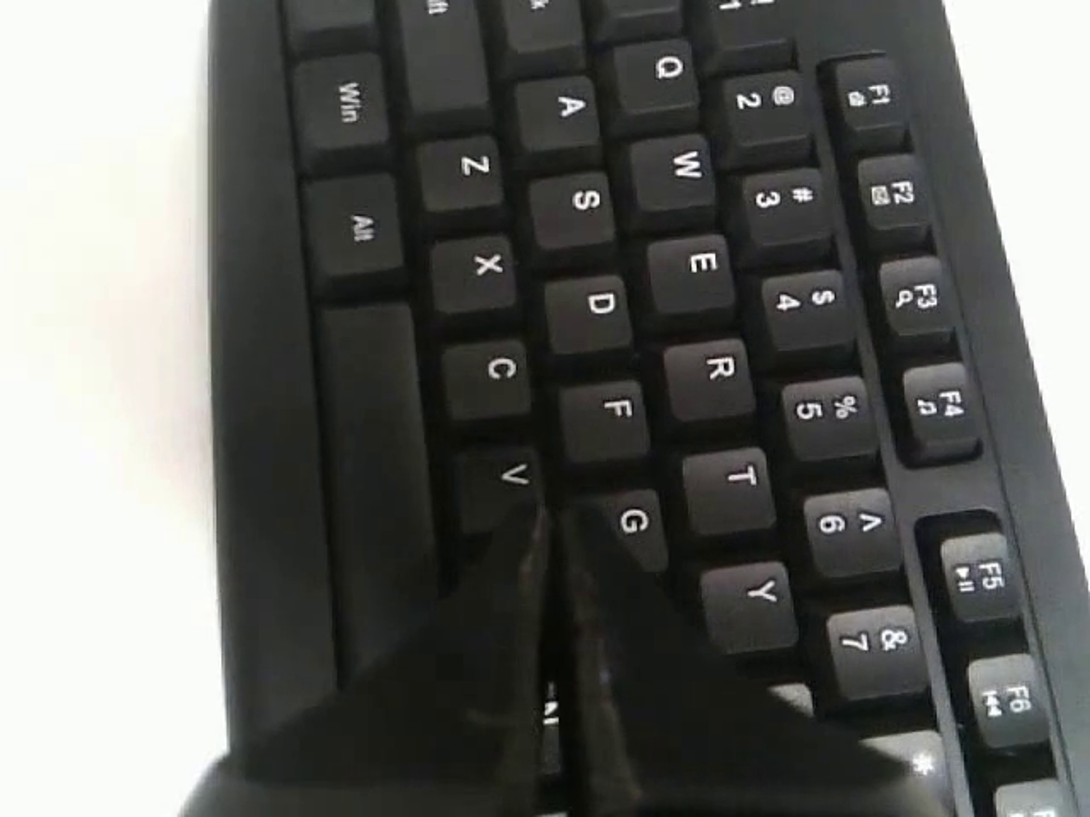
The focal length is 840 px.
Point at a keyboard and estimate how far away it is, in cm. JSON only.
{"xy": [653, 262], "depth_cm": 14.7}
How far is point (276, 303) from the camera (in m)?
0.15
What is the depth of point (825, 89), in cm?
15.6
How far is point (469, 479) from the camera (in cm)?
14.1
